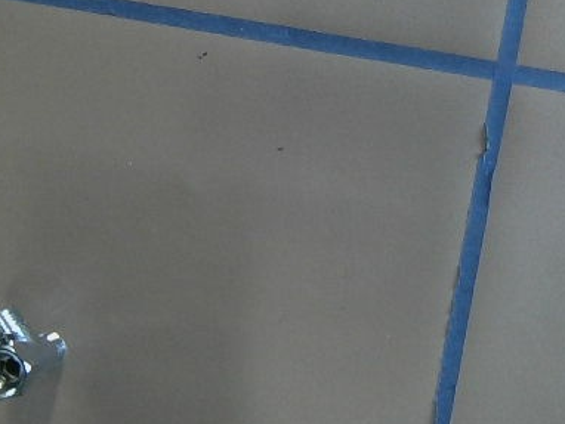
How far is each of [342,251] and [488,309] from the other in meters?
0.084

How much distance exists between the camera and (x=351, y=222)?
36.6 cm

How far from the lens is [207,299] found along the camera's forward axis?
1.206 ft

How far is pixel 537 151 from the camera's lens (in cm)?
36.4

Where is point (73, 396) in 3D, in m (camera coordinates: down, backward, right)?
(0.100, -0.369, -0.113)

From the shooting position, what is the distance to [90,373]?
14.52 inches

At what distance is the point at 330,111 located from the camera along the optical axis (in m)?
0.367

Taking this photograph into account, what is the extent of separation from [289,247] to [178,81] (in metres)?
0.107

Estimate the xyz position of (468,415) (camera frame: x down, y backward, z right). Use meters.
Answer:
(0.110, -0.364, 0.100)

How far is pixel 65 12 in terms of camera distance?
1.216ft

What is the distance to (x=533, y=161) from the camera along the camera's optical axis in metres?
0.364

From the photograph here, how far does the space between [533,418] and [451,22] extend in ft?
0.710

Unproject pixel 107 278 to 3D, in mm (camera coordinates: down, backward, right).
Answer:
(36, -369, -94)

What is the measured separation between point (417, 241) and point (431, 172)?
38mm

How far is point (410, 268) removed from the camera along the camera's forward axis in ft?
1.197

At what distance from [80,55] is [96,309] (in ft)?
0.450

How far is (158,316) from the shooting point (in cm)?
36.8

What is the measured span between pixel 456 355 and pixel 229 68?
7.71 inches
